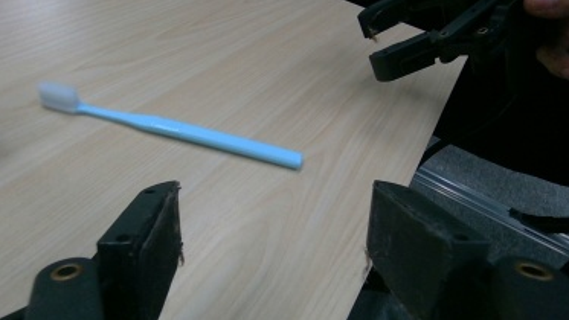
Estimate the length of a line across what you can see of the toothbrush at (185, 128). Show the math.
Physical size ≈ 18.6 cm
Edge pixels: (38, 92), (300, 157)
Size in pixels = √((300 − 38)² + (157 − 92)²) = 270 px
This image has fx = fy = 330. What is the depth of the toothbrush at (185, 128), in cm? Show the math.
Depth = focal length × physical size / size in pixels = 330 × 18.6 / 270 = 22.7 cm
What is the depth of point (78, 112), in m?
0.230
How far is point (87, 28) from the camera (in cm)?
31.4
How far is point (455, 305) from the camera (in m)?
0.068
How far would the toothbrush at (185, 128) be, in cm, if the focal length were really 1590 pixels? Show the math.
Depth = focal length × physical size / size in pixels = 1590 × 18.6 / 270 = 109.5 cm
